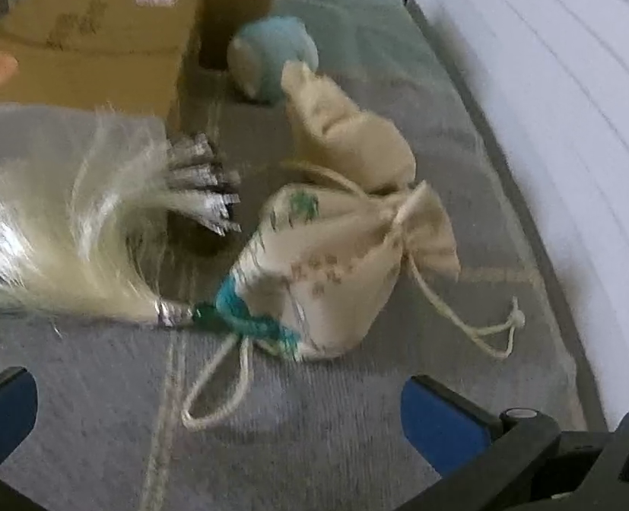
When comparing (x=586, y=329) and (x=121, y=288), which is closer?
(x=121, y=288)

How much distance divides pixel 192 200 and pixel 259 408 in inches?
2.90

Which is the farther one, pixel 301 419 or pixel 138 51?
pixel 138 51

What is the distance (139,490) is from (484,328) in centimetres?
14.1

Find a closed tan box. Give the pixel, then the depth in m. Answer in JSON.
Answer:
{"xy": [81, 58], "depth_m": 0.197}

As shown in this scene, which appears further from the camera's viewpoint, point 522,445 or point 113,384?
point 113,384

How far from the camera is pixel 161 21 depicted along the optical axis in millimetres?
230

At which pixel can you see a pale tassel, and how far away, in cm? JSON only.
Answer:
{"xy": [81, 242], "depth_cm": 18.7}

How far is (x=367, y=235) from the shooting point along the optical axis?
0.614ft

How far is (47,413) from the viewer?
0.523ft

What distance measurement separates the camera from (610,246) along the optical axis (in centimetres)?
21.9

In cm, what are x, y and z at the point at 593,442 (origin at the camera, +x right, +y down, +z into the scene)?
(4.8, 3.1, 8.4)

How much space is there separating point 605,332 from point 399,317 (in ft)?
0.301

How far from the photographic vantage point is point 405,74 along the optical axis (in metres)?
0.347

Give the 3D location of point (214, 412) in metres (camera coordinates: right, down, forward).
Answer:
(-0.031, 0.050, 0.173)

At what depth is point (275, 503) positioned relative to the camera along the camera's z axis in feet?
0.508

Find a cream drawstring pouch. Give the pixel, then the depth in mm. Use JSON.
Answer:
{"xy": [338, 274], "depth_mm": 172}

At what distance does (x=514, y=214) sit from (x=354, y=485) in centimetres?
16.8

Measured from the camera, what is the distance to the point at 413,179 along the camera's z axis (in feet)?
0.809

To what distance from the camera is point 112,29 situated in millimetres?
218

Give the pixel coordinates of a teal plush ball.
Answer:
[271,58]
